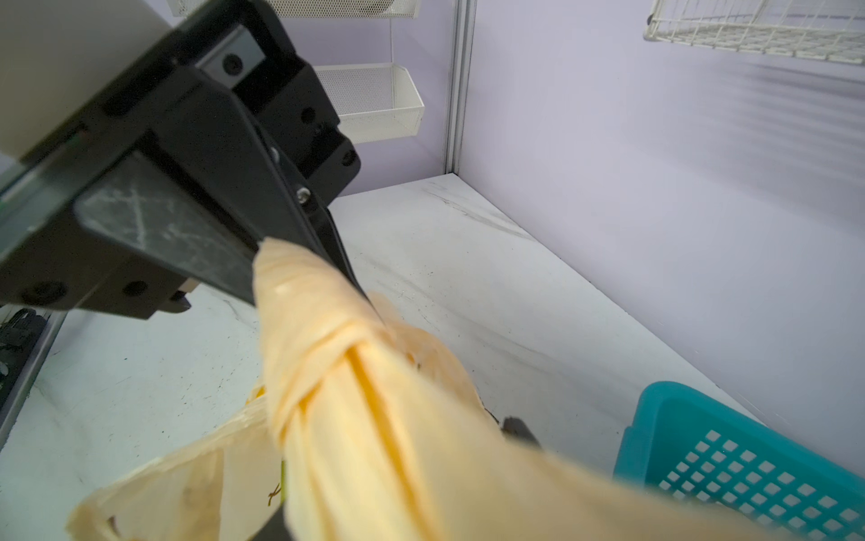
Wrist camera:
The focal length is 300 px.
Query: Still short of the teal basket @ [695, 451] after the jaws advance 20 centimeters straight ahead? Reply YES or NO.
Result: NO
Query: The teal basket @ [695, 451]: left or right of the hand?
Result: Easy: right.
